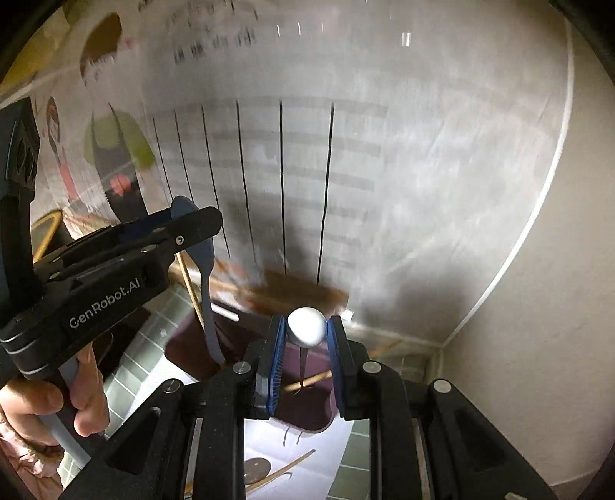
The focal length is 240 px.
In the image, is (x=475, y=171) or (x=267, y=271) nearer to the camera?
(x=475, y=171)

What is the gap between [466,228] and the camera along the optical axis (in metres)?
0.165

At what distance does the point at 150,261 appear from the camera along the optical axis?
0.069 m

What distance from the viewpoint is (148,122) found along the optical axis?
0.633 feet

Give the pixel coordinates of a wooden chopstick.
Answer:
(307, 381)

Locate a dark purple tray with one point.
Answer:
(307,407)

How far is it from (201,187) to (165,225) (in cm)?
14.7

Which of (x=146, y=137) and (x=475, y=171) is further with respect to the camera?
(x=146, y=137)

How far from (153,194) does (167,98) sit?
145mm

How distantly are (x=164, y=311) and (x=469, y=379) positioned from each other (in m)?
0.447

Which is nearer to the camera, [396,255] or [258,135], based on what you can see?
[258,135]

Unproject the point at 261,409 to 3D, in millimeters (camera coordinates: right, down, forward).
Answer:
(-14, 46, 62)

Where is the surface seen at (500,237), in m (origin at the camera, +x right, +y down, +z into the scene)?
(0.169, -0.020, 0.155)

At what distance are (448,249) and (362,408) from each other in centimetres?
17.4

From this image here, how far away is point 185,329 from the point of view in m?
0.236

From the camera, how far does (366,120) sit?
0.467 ft

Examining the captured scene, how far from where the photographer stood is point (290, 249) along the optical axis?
25.3 centimetres

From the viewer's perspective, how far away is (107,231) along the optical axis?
0.117 m

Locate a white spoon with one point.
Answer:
(306,322)

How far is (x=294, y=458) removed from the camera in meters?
0.214

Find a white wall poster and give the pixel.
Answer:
[288,153]
